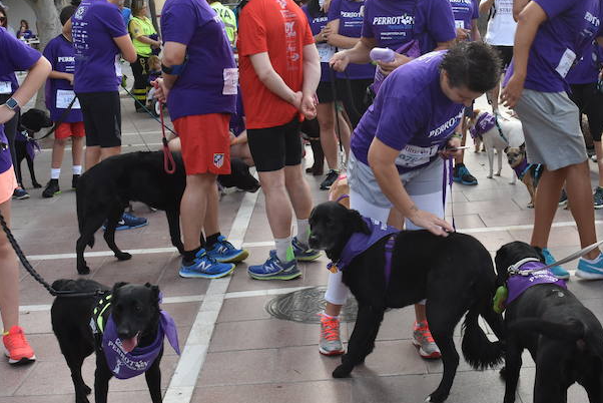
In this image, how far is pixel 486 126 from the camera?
7.20m

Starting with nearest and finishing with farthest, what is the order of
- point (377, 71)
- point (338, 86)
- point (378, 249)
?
point (378, 249) < point (377, 71) < point (338, 86)

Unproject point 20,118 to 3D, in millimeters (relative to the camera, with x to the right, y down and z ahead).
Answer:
(-3050, -902, 9403)

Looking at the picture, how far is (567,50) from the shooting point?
5339 mm

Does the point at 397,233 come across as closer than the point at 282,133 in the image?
Yes

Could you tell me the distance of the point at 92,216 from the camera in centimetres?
629

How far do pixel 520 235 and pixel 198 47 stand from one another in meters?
2.94

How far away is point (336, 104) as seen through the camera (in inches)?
260

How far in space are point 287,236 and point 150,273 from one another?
3.80 feet

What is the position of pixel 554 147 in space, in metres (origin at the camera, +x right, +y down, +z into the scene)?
(1.64, -0.35, 5.42)

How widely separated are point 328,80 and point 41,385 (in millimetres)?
5090

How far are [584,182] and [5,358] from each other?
3.69m

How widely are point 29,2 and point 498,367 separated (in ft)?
41.3

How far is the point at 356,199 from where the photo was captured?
4575mm

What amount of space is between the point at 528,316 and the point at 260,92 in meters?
2.85

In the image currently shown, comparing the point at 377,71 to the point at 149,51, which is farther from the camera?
the point at 149,51

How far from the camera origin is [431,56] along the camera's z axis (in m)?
4.05

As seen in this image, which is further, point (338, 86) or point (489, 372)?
point (338, 86)

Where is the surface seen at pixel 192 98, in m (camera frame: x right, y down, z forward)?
(-0.75, -0.71, 5.91)

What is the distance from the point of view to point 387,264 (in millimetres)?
4096

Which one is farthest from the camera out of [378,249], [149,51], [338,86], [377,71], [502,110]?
[149,51]

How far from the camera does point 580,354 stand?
314 cm

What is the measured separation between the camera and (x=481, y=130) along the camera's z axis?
735cm
